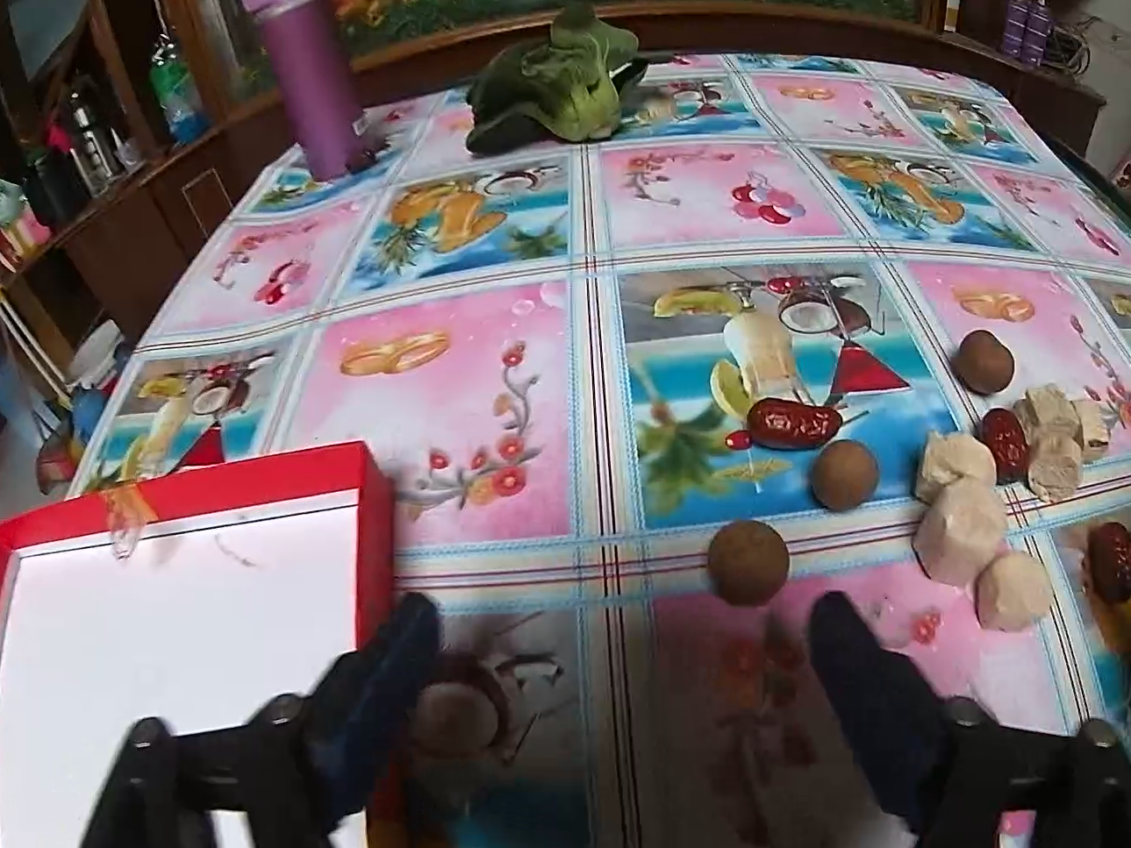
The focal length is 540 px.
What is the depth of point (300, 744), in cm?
6.2
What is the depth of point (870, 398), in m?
0.18
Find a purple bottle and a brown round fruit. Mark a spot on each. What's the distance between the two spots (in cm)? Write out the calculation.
Purple bottle: pixel (312, 83), depth: about 28.3 cm
Brown round fruit: pixel (747, 559), depth: about 13.2 cm
Gap in the image plane: about 40.5 cm
Depth gap = 28.3 - 13.2 = 15.1 cm
Distance = sqrt(gap in the image plane^2 + depth gap^2) = sqrt(40.5^2 + 15.1^2) = 43.2 cm
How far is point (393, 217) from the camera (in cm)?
28.6
